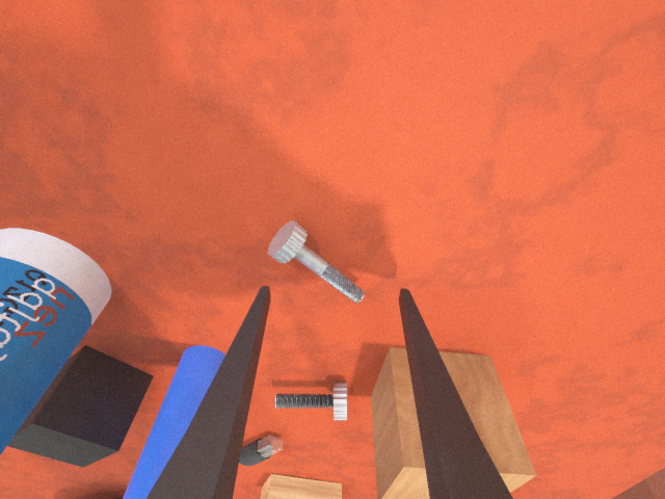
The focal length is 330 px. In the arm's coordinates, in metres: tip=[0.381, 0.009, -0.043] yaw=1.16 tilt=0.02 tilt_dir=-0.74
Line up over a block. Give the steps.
Block: pixel (299, 488)
Where the gripper would land: (335, 273)
Error right in the image ≈ -0.027 m
Error up in the image ≈ -0.251 m
Image right, in the arm's axes = (cos(yaw), sin(yaw)) = (cos(1.16), sin(1.16)) = (0.399, 0.917)
Image up, in the arm's axes = (-sin(yaw), cos(yaw)) = (-0.917, 0.399)
Move = error right * image right + error up * image up = -0.027 * (0.399, 0.917) + (-0.251) * (-0.917, 0.399) = (0.219, -0.125) m
New position = tip + move = (0.381, 0.009) + (0.219, -0.125) = (0.600, -0.116) m
Distance to move = sqrt(0.219^2 + (-0.125)^2) = 0.252 m
Lined up already (within 0.02 m)? 0.252 >= 0.02, so no
